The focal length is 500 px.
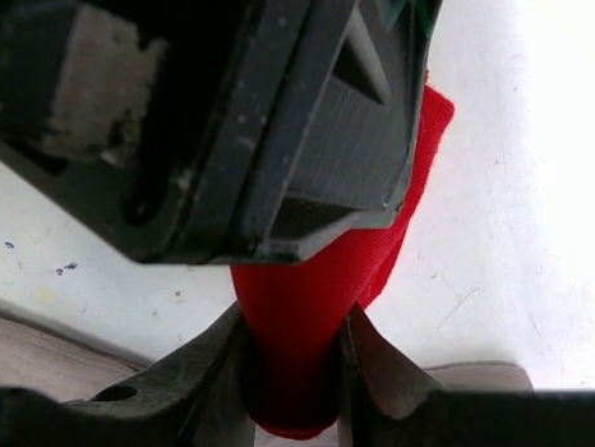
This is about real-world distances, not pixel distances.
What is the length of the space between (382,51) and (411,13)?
0.011 meters

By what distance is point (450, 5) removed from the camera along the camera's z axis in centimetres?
14.2

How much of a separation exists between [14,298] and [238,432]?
3.52 inches

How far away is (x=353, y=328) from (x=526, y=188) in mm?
94

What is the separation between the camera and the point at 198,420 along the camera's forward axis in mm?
68

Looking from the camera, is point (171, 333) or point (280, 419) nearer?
point (280, 419)

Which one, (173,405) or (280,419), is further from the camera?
(280,419)

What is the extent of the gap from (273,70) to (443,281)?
151 millimetres

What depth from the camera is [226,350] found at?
0.099 m

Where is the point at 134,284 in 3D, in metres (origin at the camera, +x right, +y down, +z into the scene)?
(-0.050, 0.019, 0.156)

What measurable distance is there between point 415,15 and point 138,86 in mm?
59

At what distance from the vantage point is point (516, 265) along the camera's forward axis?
0.182 m

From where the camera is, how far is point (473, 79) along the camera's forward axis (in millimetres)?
152

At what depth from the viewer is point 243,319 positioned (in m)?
0.121

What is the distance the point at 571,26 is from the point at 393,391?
0.436 feet

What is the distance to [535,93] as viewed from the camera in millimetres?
157

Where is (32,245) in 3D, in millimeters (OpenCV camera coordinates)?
(-75, 6, 146)

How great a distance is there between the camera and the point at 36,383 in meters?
0.153

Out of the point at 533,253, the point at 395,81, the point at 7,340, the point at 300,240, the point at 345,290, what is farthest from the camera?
the point at 533,253

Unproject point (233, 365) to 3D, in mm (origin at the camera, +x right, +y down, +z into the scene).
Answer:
(-13, 28, 99)

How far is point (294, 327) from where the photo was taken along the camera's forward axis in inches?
4.30

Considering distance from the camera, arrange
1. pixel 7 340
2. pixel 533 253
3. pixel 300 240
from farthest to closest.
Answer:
pixel 533 253
pixel 7 340
pixel 300 240

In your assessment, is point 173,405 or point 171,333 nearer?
point 173,405
